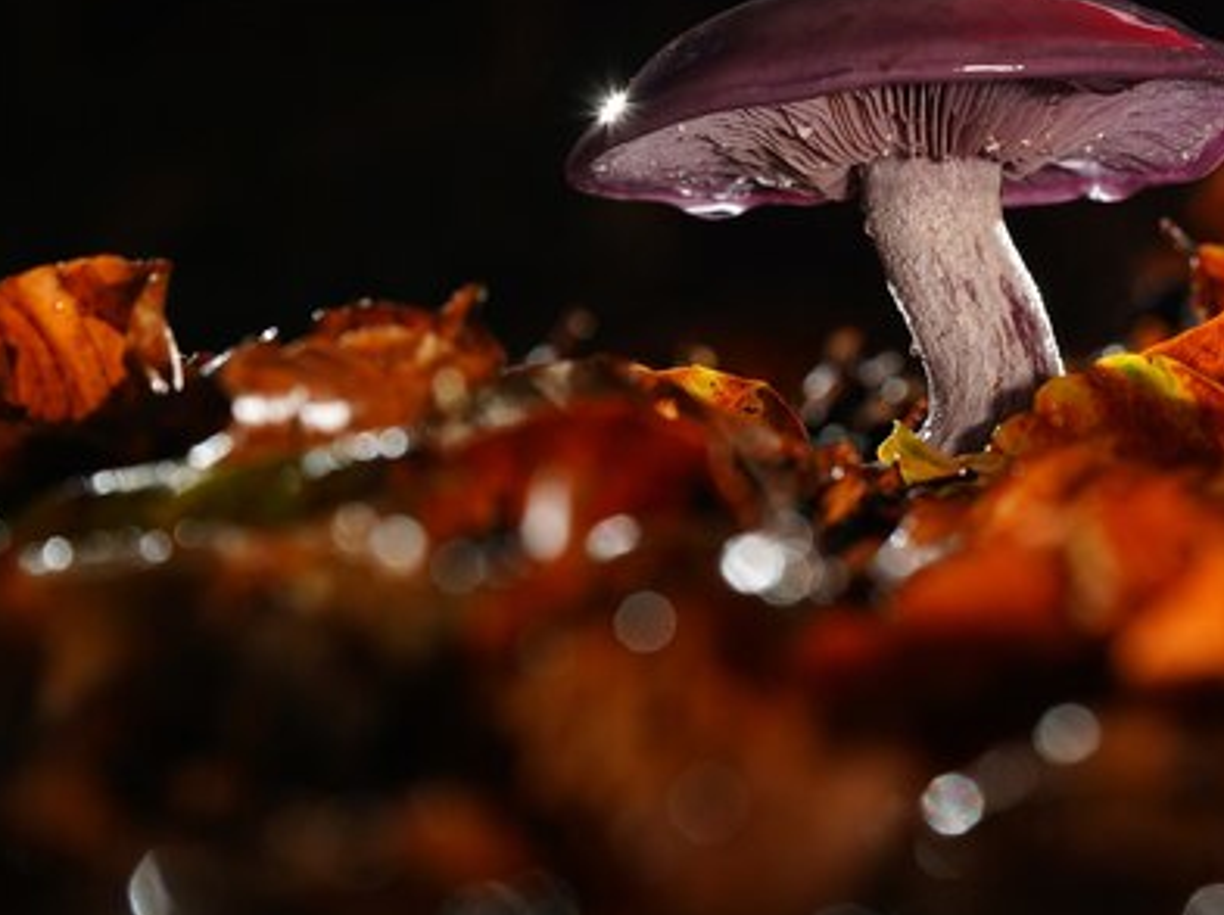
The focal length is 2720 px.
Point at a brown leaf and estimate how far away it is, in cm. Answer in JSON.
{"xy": [356, 375], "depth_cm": 26.0}
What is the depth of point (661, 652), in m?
0.209
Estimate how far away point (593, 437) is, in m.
0.236
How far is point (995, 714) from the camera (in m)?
0.212
